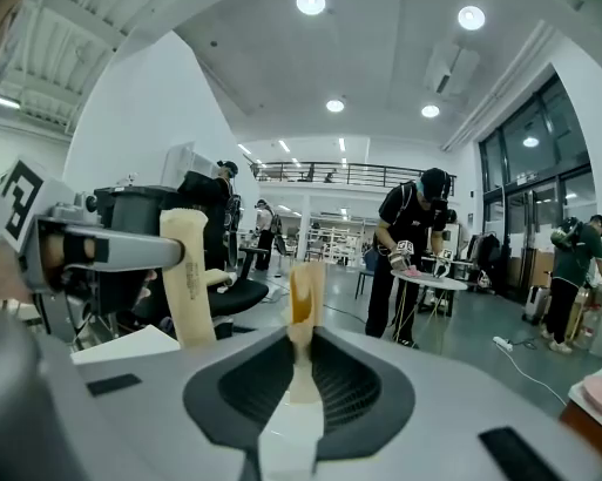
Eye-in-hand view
Q: Say the depth of pixel 431,139. Report lengths in m. Reply in plain English.
A: 4.78 m from the camera.
Q: Say the depth of pixel 215,164. Report lengths in m. Reply in plain English.
A: 2.81 m from the camera.
Q: Say the depth of pixel 329,295. Report lengths in m. Reply in plain English.
A: 2.56 m from the camera.
Q: Say the depth of the small round white table at pixel 438,282. Report lengths in m. Reply in plain English.
A: 0.84 m from the camera.
